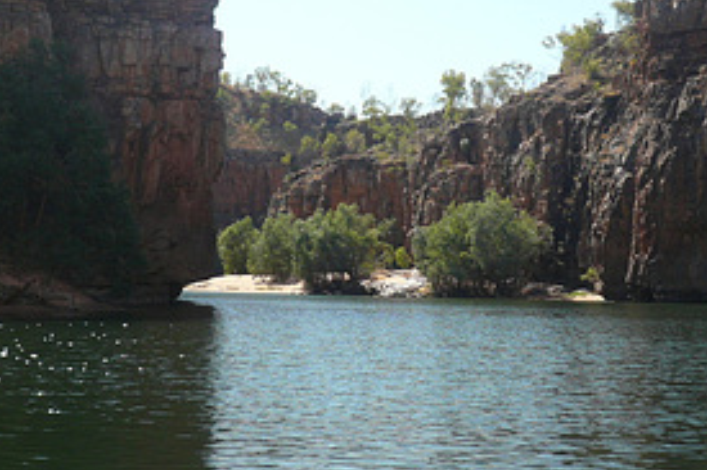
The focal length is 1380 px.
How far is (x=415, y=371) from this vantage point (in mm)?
38198

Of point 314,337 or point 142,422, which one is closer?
point 142,422

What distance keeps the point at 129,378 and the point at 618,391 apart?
1144 cm

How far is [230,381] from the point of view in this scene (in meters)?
33.3

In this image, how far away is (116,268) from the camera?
2942 inches

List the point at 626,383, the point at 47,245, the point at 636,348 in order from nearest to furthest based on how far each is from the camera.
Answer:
the point at 626,383 < the point at 636,348 < the point at 47,245

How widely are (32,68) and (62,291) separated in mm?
13151

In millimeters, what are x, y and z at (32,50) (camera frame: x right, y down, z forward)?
(-17681, -10194, 75666)

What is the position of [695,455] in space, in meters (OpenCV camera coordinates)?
(5.37, 3.46, 21.80)

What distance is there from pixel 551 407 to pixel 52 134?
4868 centimetres

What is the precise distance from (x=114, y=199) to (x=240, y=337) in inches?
908

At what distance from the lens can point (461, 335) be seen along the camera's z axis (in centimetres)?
5831

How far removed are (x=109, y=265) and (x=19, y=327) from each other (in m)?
21.0

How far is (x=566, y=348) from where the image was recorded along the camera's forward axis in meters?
49.0

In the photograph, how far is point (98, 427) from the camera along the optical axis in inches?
929

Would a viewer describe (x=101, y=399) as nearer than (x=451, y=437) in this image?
No

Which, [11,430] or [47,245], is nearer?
[11,430]

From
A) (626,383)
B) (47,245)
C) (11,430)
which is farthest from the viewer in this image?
(47,245)

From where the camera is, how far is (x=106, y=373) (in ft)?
111

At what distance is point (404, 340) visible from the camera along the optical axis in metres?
53.9

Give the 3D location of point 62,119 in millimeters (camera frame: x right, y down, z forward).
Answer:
(-15390, -6144, 73052)

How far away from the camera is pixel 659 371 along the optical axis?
38.6 metres

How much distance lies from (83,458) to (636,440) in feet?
30.8
